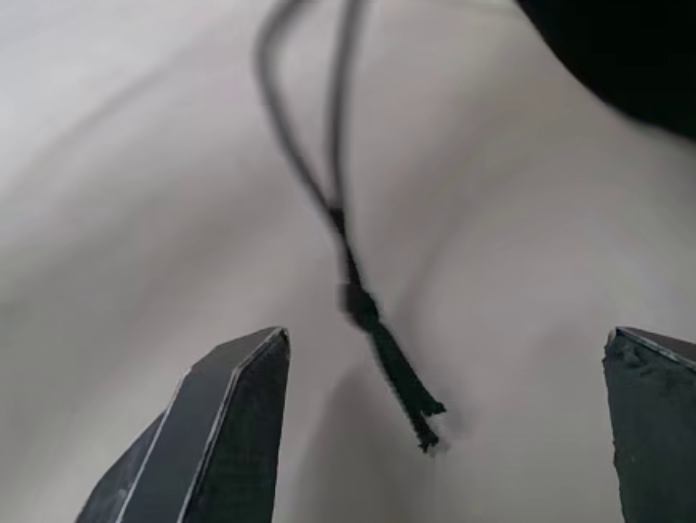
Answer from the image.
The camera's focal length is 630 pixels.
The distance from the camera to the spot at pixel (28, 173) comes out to eighteen centimetres.
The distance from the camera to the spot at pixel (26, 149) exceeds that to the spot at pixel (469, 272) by six centimetres.
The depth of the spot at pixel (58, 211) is seventeen centimetres.
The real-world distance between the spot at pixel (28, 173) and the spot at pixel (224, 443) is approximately fourteen centimetres.
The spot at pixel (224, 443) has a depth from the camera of seven centimetres.
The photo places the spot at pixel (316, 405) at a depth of twelve centimetres.
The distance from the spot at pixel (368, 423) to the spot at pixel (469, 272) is four centimetres.
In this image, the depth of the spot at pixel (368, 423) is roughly eleven centimetres.
